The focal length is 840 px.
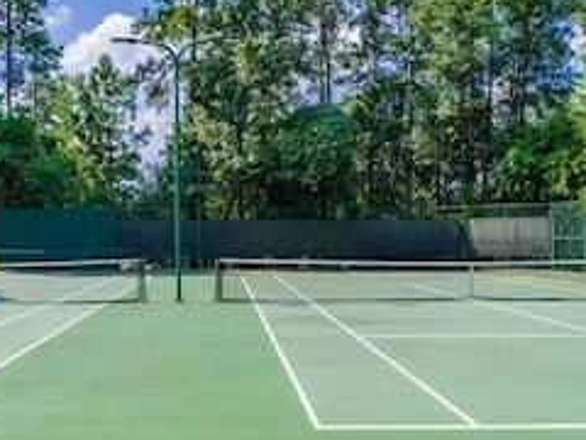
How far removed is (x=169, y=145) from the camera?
4032 centimetres

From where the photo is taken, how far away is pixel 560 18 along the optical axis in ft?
139

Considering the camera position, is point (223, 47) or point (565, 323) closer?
point (565, 323)

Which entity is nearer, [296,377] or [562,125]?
[296,377]

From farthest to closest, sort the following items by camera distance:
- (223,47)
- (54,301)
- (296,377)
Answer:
(223,47) > (54,301) > (296,377)

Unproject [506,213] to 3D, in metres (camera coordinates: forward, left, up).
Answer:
(37.08, -8.74, 0.25)

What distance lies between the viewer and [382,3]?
138 feet

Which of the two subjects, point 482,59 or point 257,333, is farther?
point 482,59

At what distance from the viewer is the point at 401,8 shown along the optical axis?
4231 cm

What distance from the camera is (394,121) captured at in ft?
136

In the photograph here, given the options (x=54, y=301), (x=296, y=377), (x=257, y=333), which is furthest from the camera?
(x=54, y=301)

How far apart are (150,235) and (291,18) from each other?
1236cm

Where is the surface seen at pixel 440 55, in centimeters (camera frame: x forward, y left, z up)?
(3974, -648, 748)

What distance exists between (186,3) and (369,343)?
31153mm

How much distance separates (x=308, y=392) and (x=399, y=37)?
3565 cm

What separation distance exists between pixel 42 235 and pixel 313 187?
1245 cm

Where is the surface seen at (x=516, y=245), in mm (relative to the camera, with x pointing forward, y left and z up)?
(36307, -8941, -1063)

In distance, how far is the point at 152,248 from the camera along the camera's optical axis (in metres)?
35.2

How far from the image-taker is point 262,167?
122ft

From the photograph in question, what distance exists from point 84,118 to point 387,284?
27029 mm

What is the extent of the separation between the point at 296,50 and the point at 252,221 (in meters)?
8.44

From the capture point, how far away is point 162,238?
35.1 m

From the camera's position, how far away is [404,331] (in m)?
13.2
